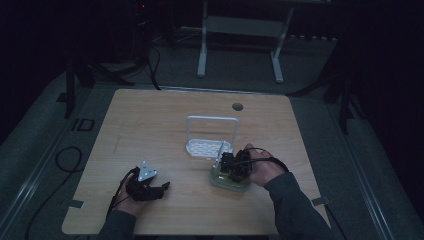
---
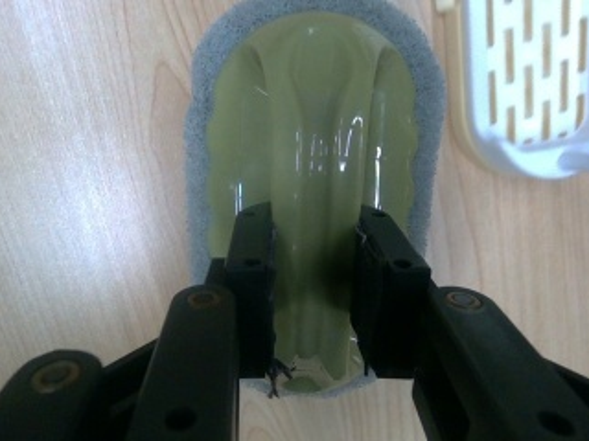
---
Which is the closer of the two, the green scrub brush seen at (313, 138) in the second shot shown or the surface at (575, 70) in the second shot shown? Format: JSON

{"estimate": "green scrub brush seen at (313, 138) in the second shot shown"}

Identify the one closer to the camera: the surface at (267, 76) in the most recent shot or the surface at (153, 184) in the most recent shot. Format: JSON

{"estimate": "surface at (267, 76) in the most recent shot"}

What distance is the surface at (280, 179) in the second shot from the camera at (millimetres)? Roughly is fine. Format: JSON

{"estimate_mm": 92}

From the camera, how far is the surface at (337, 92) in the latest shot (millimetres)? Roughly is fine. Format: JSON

{"estimate_mm": 91}

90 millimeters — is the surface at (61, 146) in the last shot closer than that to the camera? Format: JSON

{"estimate": false}

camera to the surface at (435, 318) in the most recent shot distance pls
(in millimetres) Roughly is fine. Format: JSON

{"estimate_mm": 72}

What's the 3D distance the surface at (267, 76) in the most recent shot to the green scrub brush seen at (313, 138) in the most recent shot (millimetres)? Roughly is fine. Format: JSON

{"estimate_mm": 18}

